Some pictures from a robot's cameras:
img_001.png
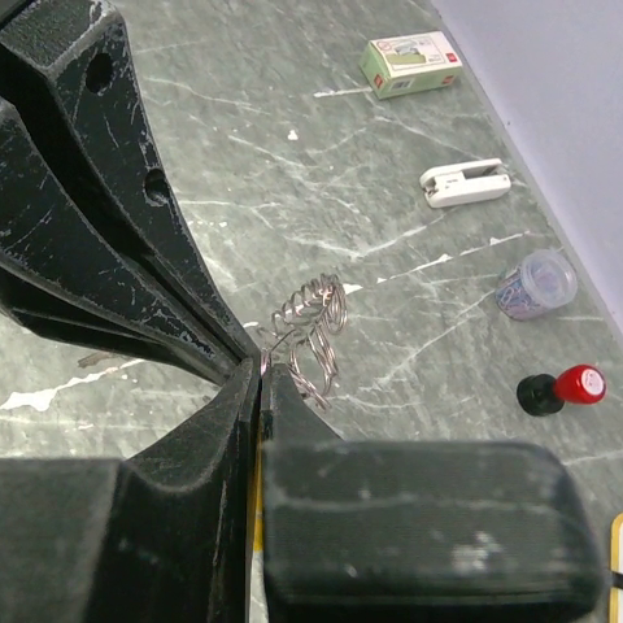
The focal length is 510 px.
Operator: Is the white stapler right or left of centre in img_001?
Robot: right
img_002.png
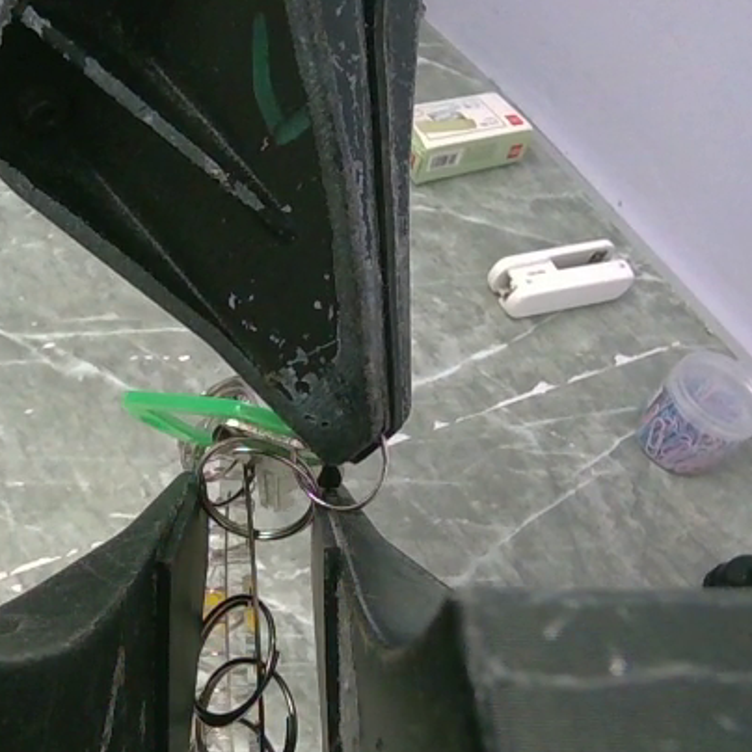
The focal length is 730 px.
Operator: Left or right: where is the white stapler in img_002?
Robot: right
